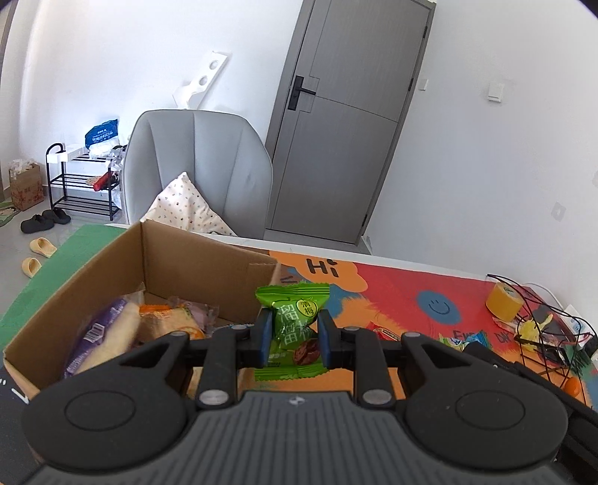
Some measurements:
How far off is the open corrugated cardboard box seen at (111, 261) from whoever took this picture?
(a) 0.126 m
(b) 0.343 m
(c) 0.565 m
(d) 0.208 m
d
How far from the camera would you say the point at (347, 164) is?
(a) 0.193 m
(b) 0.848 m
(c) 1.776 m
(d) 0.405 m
c
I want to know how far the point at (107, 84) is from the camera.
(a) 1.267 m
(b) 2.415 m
a
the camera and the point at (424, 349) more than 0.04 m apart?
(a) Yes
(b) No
a
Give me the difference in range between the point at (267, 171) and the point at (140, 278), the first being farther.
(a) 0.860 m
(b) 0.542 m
b
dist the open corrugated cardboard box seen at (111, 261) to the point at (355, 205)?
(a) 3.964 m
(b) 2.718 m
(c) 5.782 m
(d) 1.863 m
d
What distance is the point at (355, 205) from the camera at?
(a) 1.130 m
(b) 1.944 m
b
